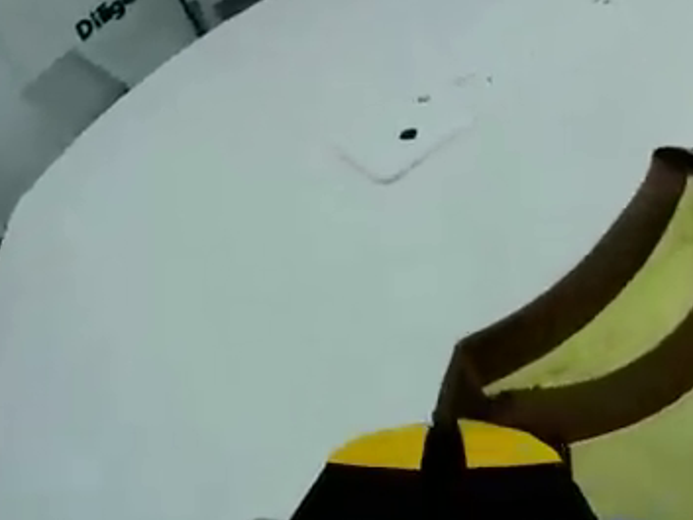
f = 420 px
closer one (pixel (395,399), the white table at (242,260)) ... pixel (395,399)
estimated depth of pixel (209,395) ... 17.9 centimeters
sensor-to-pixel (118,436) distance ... 18.8 centimeters
